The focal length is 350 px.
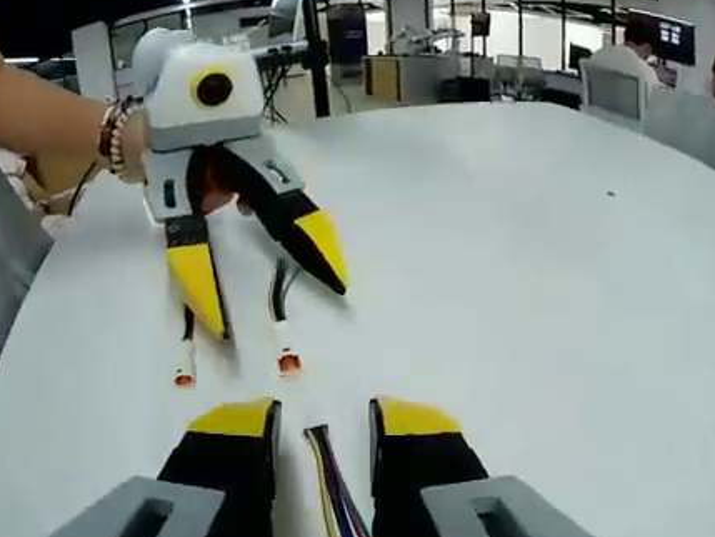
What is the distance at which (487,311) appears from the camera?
191 millimetres

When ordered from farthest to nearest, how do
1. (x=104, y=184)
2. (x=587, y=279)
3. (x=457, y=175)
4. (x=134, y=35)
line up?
(x=134, y=35)
(x=104, y=184)
(x=457, y=175)
(x=587, y=279)

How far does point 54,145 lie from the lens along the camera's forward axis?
0.21 meters

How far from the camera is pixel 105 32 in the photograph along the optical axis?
3.98 m

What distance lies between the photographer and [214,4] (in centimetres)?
462.9

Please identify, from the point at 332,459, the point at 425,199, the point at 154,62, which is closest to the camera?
the point at 332,459

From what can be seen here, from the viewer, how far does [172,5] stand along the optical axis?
14.267 feet

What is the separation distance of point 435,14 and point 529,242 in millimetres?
7003

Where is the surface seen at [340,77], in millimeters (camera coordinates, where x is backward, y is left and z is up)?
(-5228, 210, 3135)

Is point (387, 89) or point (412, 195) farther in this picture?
point (387, 89)

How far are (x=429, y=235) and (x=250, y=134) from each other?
0.15m

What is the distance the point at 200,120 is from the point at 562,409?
25.0cm

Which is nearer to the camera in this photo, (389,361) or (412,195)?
(389,361)

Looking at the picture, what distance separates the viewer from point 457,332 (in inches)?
7.07

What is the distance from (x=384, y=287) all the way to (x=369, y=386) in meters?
0.07

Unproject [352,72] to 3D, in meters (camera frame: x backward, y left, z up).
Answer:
(-5.227, 0.013, 3.231)

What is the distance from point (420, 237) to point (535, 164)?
25.4cm

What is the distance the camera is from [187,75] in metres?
0.16

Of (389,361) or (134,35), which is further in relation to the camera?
(134,35)

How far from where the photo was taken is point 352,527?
0.10 meters

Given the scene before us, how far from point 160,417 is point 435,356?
0.13 meters

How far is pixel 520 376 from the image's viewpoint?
15.3 cm

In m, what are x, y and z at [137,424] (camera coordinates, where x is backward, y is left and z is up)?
(-0.129, 0.099, -0.075)
